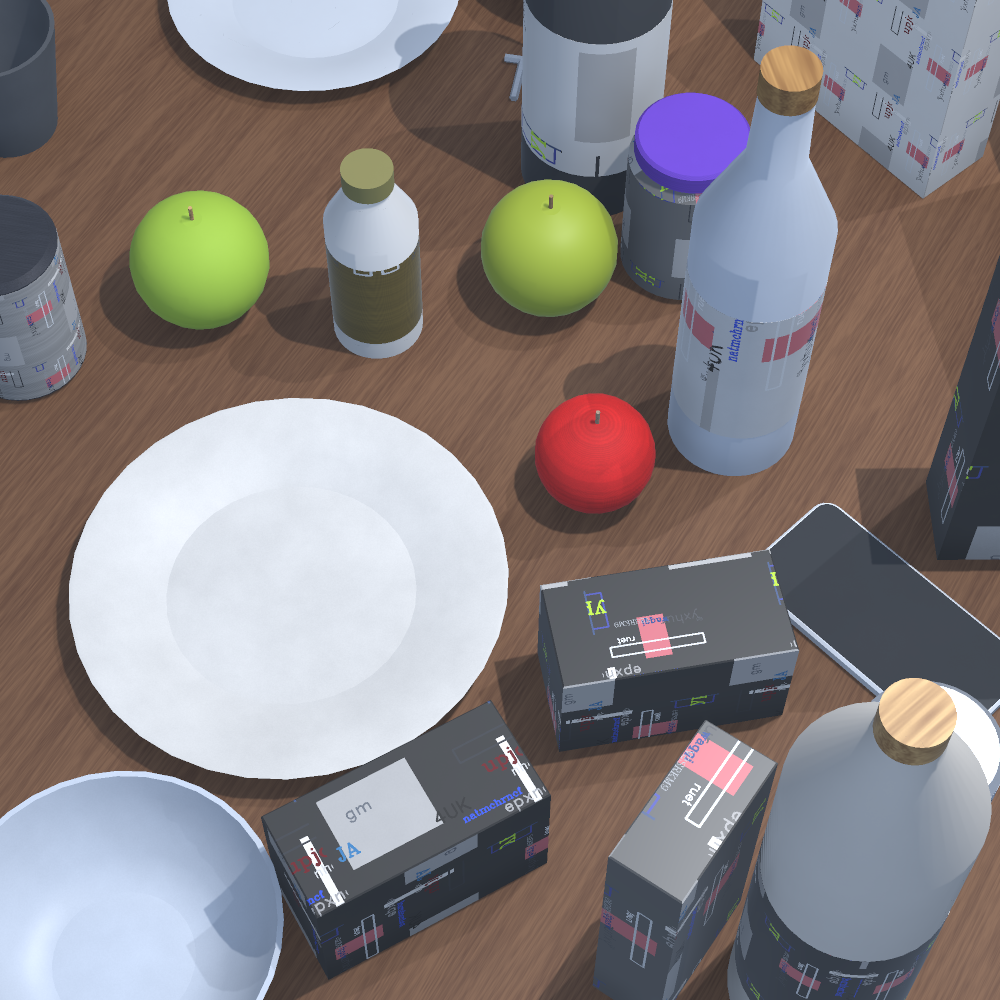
Q1. Ranking the plate seen at <288, 588> and the hex key seen at <517, 75> by distance from the camera, which comes out farther?
A1. The hex key is further.

Q2. Between the plate seen at <288, 588> and the hex key seen at <517, 75>, how far is it (millimetres)?
A2. The distance is about 415 mm.

Q3. How far back from the lens is the box seen at <681, 867> (millimetres)?
A3. Looks like 923 mm.

Q4. How far is the bottle seen at <755, 283> from where the picture was taken (millimetres)?
A4. Around 1081 mm.

